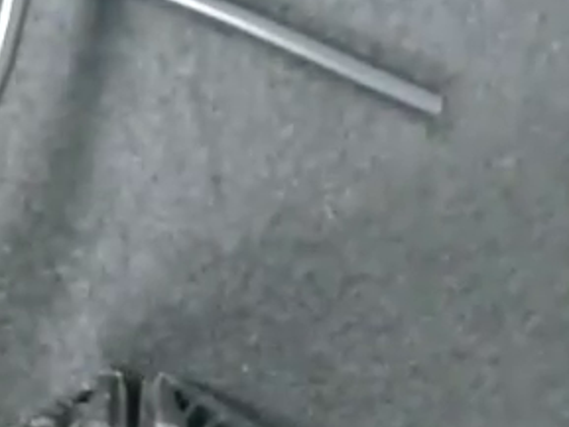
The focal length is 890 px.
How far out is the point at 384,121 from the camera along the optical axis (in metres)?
0.112

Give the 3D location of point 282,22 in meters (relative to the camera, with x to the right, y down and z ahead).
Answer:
(0.000, -0.022, 0.109)

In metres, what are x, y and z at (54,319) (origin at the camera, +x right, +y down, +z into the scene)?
(-0.031, 0.014, 0.117)

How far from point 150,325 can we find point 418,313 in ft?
0.115

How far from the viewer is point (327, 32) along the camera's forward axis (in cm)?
10.9

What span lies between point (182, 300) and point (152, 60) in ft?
0.102

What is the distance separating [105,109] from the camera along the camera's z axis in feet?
0.360

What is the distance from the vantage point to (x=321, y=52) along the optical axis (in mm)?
108

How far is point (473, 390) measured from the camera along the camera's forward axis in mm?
118

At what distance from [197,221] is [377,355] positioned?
29 mm

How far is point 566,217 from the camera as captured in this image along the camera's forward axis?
0.376ft

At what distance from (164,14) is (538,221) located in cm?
5.2

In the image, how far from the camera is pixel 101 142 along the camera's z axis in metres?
0.111

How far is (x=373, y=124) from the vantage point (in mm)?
112

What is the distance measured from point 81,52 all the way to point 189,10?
0.014 m

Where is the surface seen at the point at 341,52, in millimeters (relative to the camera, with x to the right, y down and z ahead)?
(7, -19, 109)

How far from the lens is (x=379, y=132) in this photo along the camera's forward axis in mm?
112
